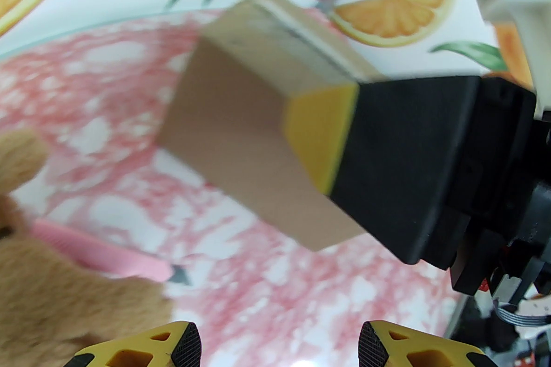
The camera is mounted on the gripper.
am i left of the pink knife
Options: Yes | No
No
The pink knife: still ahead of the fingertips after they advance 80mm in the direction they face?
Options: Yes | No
Yes
